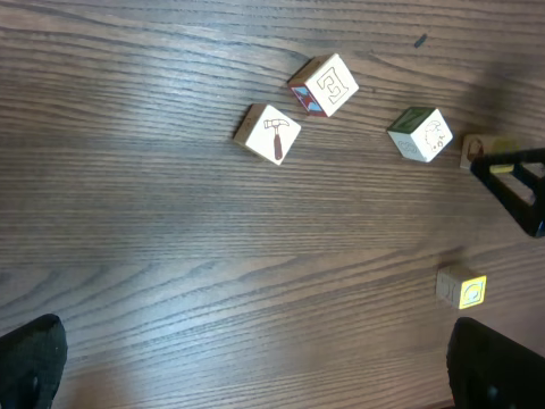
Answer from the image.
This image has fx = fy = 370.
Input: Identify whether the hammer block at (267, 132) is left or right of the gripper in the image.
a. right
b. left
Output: a.
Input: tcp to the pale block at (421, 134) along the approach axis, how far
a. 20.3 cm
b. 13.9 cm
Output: a.
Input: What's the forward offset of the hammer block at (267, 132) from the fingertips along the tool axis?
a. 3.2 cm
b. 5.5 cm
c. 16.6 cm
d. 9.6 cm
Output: c.
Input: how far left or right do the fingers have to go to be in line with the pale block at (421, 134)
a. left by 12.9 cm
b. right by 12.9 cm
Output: b.
